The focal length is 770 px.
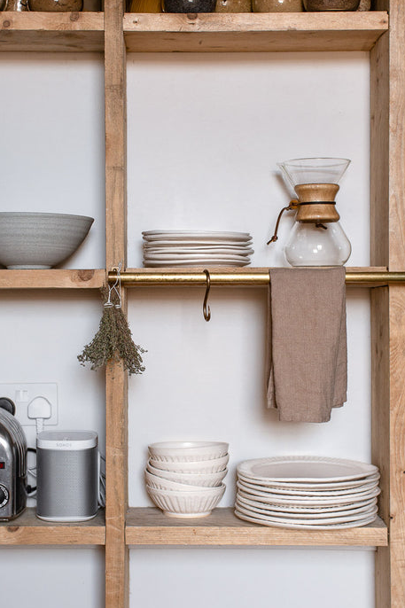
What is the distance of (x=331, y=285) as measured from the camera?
5.43ft

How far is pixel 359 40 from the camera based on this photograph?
70.6 inches

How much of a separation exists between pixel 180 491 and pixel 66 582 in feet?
1.53

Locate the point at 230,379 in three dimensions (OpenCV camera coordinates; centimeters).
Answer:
(7, 19, 194)

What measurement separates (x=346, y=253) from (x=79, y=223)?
0.61 meters

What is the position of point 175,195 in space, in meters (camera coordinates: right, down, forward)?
(-0.07, -0.27, 1.94)

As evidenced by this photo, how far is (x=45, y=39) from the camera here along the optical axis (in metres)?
1.78

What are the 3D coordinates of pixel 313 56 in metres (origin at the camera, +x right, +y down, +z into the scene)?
(0.28, -0.62, 1.92)

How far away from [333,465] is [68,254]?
81 centimetres

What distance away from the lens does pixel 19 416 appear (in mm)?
1946

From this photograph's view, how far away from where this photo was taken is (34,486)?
6.22ft

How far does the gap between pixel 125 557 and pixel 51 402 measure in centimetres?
43

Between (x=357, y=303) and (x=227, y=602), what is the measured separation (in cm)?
83

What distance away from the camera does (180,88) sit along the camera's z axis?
194 centimetres

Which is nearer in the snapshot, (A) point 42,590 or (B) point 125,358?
(B) point 125,358

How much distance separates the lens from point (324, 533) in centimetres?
166

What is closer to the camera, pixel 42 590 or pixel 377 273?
pixel 377 273

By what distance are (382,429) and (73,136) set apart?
3.44 ft

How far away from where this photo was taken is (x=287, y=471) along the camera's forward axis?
6.07ft

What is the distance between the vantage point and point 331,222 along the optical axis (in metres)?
1.72
